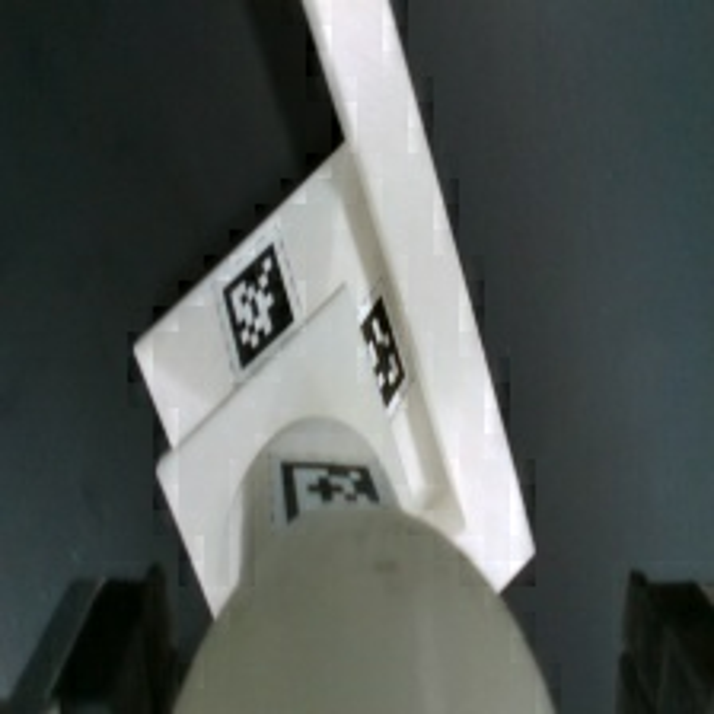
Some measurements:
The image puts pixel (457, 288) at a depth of 17.2 centimetres.
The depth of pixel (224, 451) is 13.5 centimetres.
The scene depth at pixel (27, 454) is 18.7 centimetres.
